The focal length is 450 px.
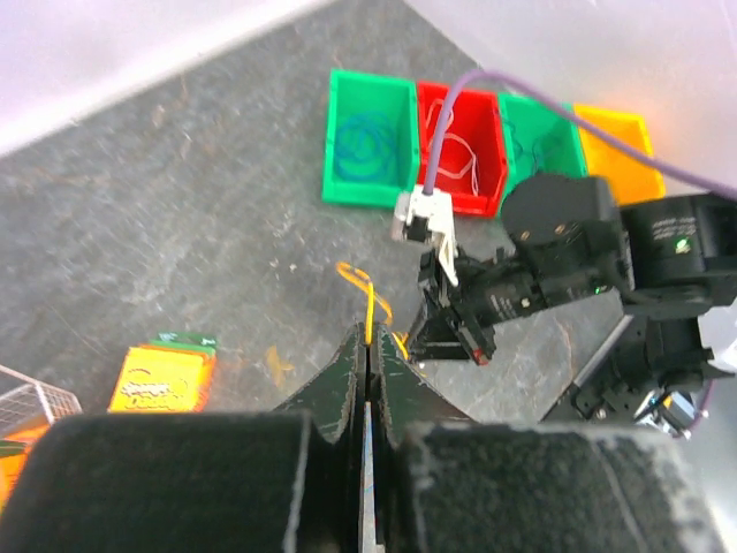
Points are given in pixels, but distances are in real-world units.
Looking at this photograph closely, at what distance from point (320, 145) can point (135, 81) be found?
0.282 m

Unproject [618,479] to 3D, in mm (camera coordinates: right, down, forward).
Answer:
(17, 14, 31)

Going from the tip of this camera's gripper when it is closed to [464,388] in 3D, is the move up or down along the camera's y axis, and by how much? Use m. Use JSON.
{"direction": "down", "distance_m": 0.117}

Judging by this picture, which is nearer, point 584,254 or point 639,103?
point 584,254

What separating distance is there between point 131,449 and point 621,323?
0.704 metres

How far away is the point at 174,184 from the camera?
0.593m

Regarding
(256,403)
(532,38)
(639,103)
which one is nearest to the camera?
(256,403)

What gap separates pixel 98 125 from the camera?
0.609 meters

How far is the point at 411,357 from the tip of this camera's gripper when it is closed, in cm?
31.1

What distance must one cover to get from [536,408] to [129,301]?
0.508 metres

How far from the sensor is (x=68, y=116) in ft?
1.985

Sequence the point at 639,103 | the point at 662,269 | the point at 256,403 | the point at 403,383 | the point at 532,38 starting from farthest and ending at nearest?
the point at 532,38 > the point at 639,103 > the point at 256,403 > the point at 662,269 > the point at 403,383

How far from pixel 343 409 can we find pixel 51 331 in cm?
54.7

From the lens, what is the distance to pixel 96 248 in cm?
54.2

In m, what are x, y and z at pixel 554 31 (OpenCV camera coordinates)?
(0.284, -0.390, 0.710)

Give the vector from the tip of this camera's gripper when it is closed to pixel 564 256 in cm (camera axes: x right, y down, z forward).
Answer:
(13.3, -3.4, 16.1)

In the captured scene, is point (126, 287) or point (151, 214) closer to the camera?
point (126, 287)

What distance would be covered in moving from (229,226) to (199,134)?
155 millimetres

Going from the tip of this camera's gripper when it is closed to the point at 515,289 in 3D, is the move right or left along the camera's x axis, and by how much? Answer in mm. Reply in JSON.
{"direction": "right", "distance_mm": 115}

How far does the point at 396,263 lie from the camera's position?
0.606 m

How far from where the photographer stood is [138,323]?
0.517 m

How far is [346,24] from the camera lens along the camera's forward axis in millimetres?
769

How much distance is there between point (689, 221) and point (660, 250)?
0.026m

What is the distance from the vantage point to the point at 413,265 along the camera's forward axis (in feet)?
1.999

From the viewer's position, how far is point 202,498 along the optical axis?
0.030 meters

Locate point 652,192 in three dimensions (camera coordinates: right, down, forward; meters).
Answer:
(0.402, -0.123, 0.650)
